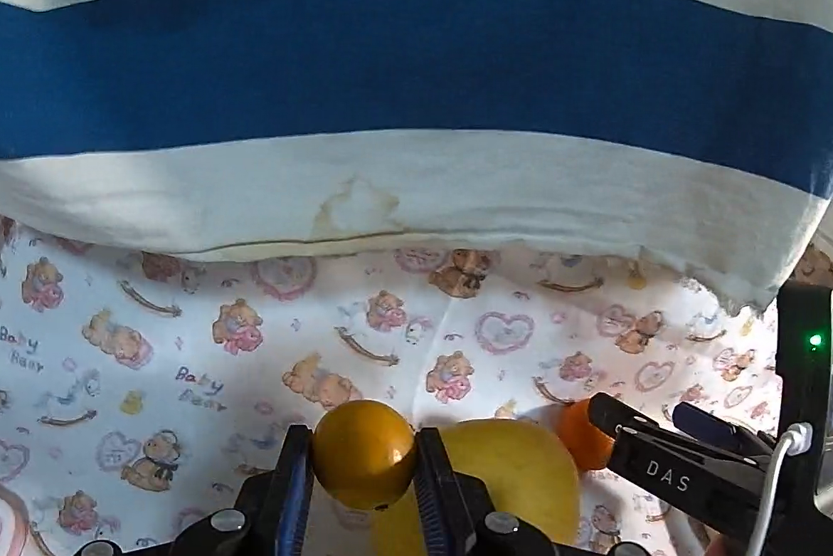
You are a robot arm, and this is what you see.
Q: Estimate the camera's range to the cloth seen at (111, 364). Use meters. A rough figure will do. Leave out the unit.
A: 0.24
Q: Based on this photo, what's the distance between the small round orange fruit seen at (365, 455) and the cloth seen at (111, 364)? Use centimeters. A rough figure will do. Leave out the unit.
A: 21
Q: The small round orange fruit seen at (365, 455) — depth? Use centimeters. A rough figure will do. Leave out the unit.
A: 11
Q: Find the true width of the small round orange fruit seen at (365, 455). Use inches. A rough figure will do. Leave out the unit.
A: 1
